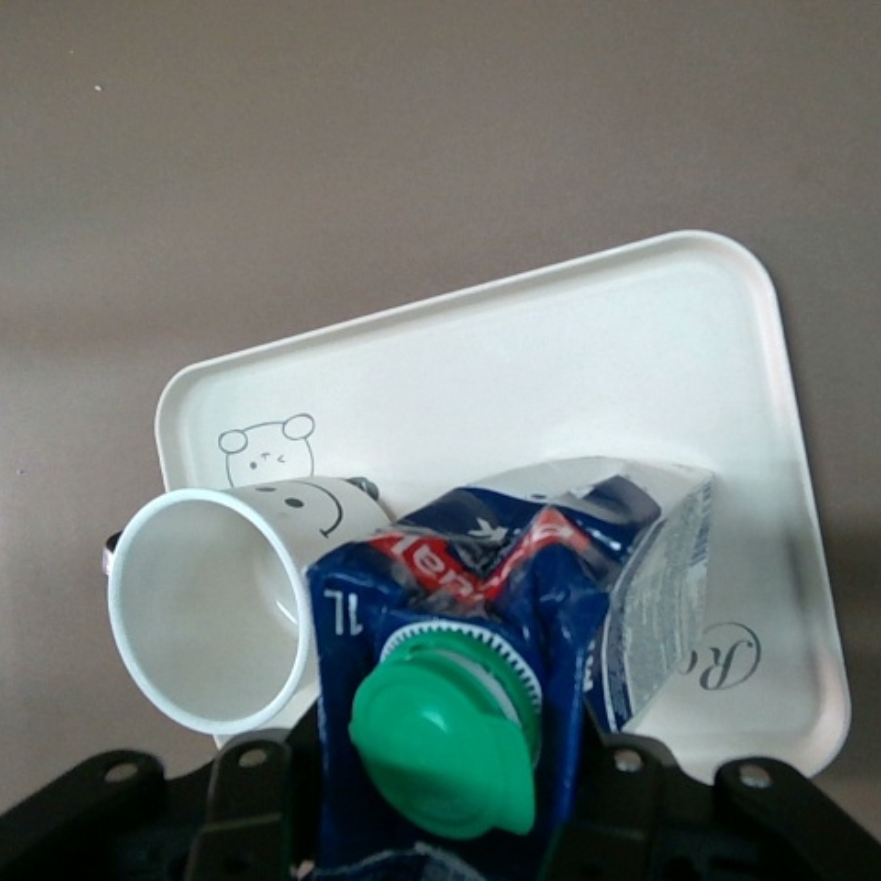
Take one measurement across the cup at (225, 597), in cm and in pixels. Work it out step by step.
True span ~ 10.0 cm
Edges: (176, 720), (272, 484)
Span in the image = sqrt((272 - 176)**2 + (720 - 484)**2) = 255 px
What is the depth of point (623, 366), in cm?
29.7
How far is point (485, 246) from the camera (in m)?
0.318
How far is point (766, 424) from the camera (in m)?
0.279
